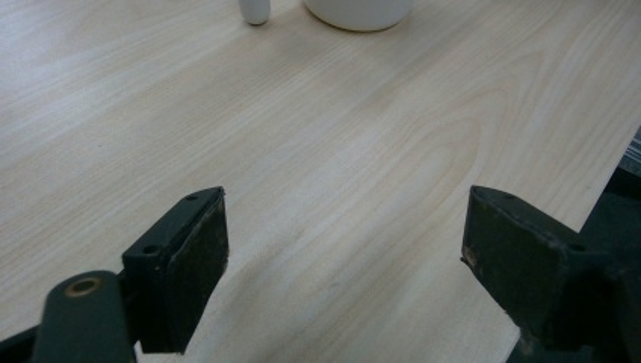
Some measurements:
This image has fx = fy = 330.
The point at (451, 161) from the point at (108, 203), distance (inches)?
Somewhere around 5.9 inches.
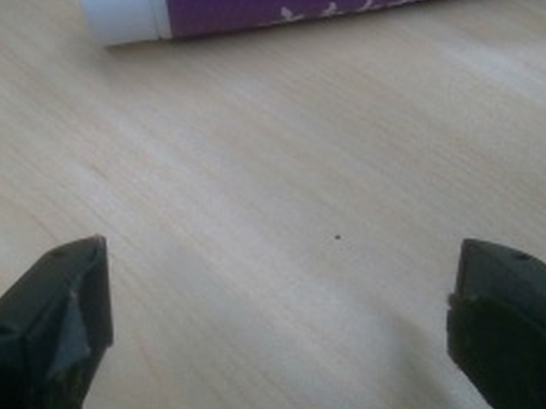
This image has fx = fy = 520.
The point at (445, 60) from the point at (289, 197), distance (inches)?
Somewhere around 2.6 inches.
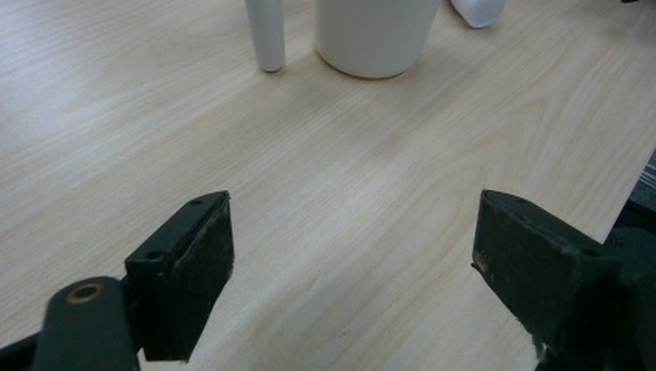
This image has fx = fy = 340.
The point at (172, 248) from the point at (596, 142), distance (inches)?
Somewhere around 8.9 inches.
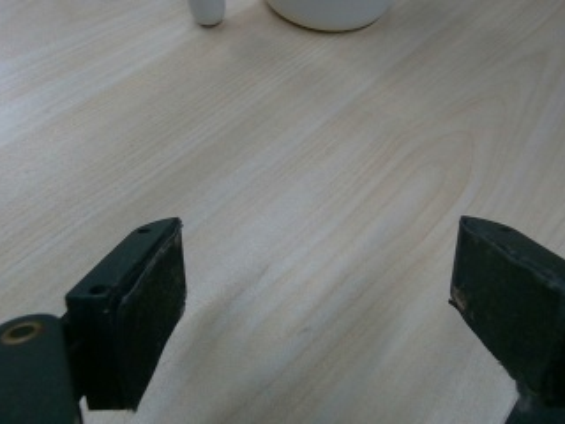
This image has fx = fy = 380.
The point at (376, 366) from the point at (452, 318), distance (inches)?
Somewhere around 1.2 inches.
